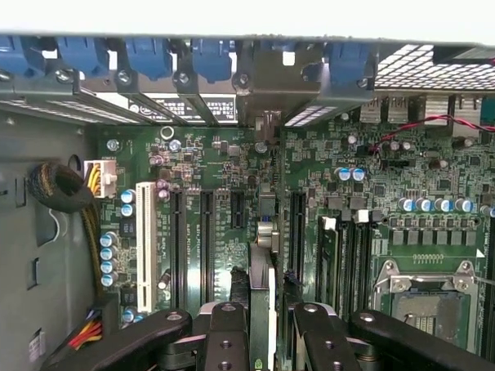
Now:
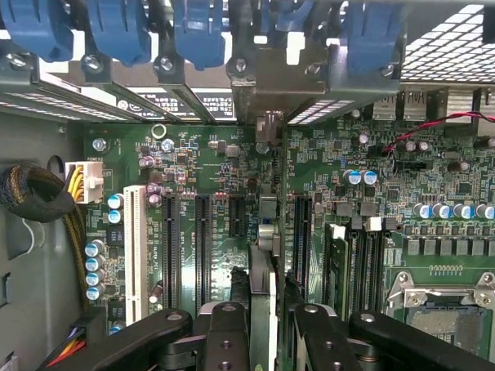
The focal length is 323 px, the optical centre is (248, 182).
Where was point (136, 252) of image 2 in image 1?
[147, 243]
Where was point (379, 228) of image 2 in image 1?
[366, 220]
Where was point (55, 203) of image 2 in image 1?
[77, 197]
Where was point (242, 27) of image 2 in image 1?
[244, 50]
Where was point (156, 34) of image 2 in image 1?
[175, 54]
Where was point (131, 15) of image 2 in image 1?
[159, 41]
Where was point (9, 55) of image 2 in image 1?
[57, 72]
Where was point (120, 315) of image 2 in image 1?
[131, 300]
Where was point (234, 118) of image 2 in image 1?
[235, 120]
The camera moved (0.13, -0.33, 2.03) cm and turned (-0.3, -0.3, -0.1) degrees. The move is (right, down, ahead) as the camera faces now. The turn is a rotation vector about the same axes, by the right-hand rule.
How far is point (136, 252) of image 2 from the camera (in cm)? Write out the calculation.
In image 1: (147, 243)
Lens distortion: small
Without the rotation = (147, 243) rotated by (0.3, 0.3, 0.1) degrees = (149, 241)
Parallax in x = 149 - 136 = 13 px
Pixels from centre = 149 - 248 = -99 px
Depth = (focal length * move right - pixels from centre * move ahead) / parallax = (323 * 0.13 - (-99) * 2.03) / 13 = (41.99 - (-200.97)) / 13 = 242.96 / 13 = 18.7 cm
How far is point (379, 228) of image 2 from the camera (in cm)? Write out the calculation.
In image 1: (366, 220)
Lens distortion: small
Without the rotation = (366, 220) rotated by (0.3, 0.3, 0.1) degrees = (368, 219)
Parallax in x = 368 - 379 = -11 px
Pixels from centre = 368 - 248 = 120 px
Depth = (focal length * move right - pixels from centre * move ahead) / parallax = (323 * 0.13 - 120 * 2.03) / (-11) = (41.99 - 243.6) / (-11) = -201.61 / (-11) = 18.3 cm
